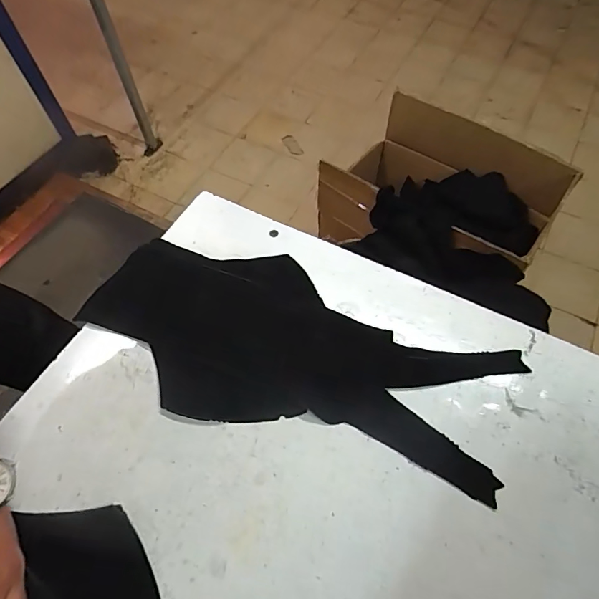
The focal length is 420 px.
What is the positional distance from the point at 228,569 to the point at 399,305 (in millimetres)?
292

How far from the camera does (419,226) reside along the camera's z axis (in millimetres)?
879

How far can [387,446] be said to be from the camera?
1.260ft

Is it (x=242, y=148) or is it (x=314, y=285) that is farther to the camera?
(x=242, y=148)

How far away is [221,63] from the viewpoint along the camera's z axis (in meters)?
1.93

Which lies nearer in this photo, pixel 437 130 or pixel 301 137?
pixel 437 130

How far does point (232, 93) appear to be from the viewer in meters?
1.82

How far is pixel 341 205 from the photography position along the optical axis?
1011 millimetres

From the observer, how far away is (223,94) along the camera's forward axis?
71.63 inches

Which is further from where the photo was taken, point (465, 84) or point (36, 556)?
point (465, 84)

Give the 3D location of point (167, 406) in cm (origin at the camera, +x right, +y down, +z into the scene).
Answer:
(-12.5, 10.1, 39.9)

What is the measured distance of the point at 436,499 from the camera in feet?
1.19

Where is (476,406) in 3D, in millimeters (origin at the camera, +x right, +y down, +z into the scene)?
(168, 101, 398)

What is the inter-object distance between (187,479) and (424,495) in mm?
208

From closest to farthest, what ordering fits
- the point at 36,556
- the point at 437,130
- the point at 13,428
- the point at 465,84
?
the point at 36,556, the point at 13,428, the point at 437,130, the point at 465,84

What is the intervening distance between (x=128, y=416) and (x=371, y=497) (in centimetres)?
23.5

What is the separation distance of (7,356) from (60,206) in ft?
3.17

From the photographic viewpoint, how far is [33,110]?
1.35 m

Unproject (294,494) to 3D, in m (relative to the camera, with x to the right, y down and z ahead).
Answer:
(-0.005, 0.170, 0.368)

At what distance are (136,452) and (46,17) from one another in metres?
2.45

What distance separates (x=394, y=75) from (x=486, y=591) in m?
2.08

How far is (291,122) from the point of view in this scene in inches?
68.61

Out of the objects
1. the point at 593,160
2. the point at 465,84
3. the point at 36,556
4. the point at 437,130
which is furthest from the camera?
the point at 465,84
